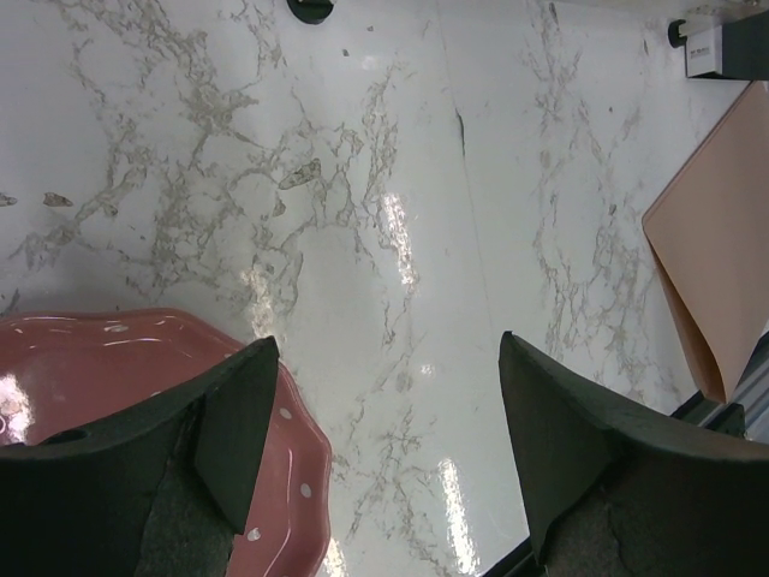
(1) I want to know the distance between the gripper fingertips and the pink plate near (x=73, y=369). (in meters)
Solution: approximately 0.127 m
